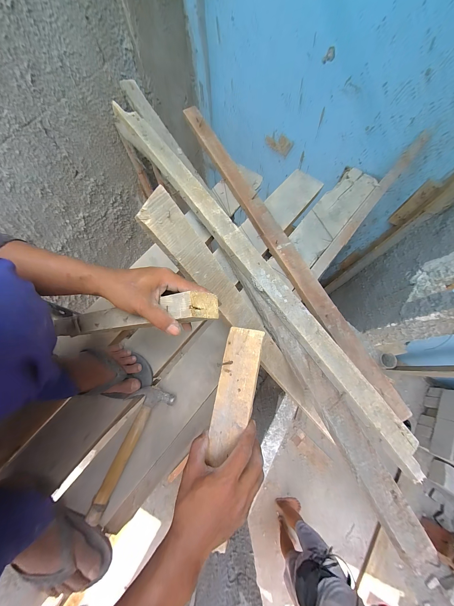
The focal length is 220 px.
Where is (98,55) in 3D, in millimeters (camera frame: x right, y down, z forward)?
(-399, -770, 687)

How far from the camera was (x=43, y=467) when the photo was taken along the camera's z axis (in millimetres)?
443

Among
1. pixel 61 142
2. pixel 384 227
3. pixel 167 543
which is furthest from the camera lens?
pixel 384 227

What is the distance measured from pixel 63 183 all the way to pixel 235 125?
2.865 feet

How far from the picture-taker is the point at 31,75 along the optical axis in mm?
591

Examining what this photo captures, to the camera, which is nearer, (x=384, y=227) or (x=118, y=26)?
(x=118, y=26)

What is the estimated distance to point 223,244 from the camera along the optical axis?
56.2cm

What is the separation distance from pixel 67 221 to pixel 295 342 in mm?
980

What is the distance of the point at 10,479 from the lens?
0.417 metres

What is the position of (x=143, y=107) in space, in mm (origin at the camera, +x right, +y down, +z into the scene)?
(-278, -650, 736)

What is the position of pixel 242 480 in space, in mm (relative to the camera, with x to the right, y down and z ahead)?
(20, 234, 292)

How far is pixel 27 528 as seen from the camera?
36.8 cm

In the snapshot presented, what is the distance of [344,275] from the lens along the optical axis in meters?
1.380

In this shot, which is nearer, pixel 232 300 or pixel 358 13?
pixel 232 300

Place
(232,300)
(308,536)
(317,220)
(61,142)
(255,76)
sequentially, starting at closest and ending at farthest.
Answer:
(232,300) < (317,220) < (61,142) < (255,76) < (308,536)

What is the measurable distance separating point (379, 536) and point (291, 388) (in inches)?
94.46

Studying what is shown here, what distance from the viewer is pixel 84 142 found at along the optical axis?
79.2 cm

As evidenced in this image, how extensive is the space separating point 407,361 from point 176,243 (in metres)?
2.501

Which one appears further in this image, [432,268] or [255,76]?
[255,76]

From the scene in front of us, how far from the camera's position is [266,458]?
125.2 centimetres

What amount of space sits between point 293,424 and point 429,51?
240.8 cm

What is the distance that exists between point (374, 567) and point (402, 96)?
302.4 cm

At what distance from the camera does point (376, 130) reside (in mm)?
861
